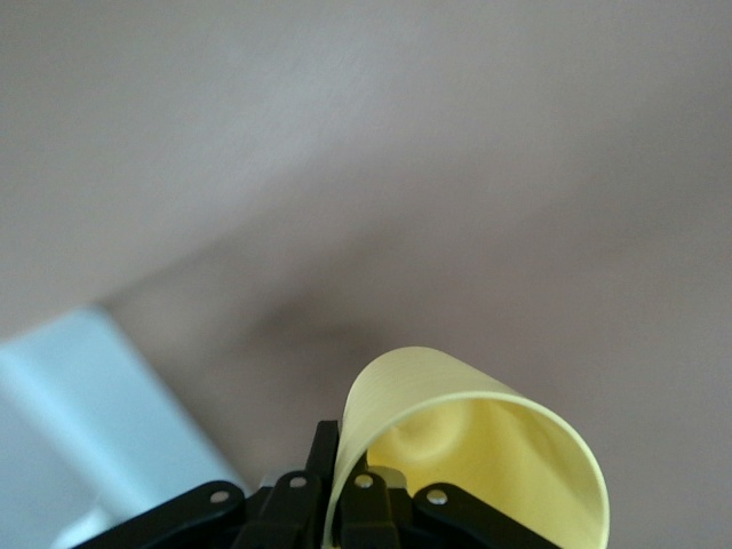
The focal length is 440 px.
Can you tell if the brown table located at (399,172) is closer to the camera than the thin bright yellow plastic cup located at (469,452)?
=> No
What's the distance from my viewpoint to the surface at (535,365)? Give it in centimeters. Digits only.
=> 34.8
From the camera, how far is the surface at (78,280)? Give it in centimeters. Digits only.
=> 27.7
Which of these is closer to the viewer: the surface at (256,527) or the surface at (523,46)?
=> surface at (256,527)
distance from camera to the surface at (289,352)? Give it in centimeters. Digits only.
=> 31.3
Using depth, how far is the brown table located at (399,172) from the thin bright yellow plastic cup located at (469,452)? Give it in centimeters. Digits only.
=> 17.5
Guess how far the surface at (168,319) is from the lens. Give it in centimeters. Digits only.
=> 29.3
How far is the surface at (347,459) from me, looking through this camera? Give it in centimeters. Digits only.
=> 12.9
